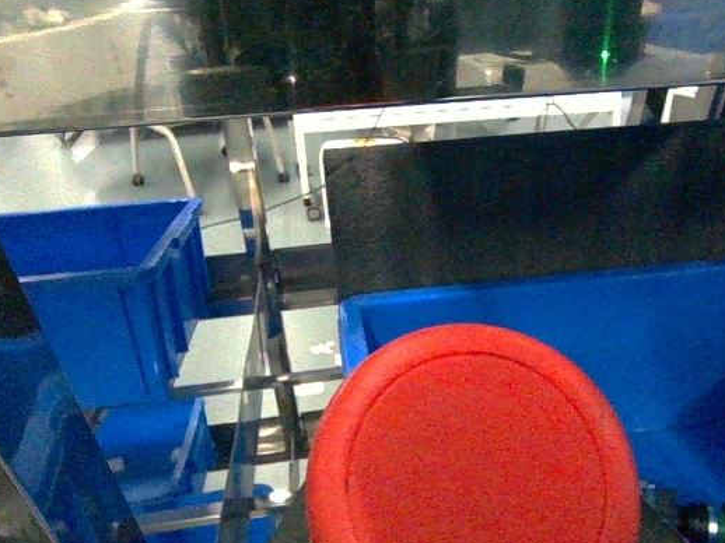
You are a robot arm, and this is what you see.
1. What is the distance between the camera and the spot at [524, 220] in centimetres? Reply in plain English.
From where the picture was taken, the spot at [524, 220] is about 42.9 cm away.
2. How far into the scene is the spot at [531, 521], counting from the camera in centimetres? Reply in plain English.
The spot at [531, 521] lies at roughly 6.2 cm from the camera.
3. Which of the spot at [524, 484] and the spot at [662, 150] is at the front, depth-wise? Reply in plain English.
Checking the spot at [524, 484] against the spot at [662, 150], the one with less depth is the spot at [524, 484].
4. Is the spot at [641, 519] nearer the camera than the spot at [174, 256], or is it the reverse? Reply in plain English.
Comparing the spot at [641, 519] and the spot at [174, 256], the smaller distance from the camera belongs to the spot at [641, 519].
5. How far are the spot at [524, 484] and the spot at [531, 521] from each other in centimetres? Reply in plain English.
The direct distance between the spot at [524, 484] and the spot at [531, 521] works out to 0.4 cm.
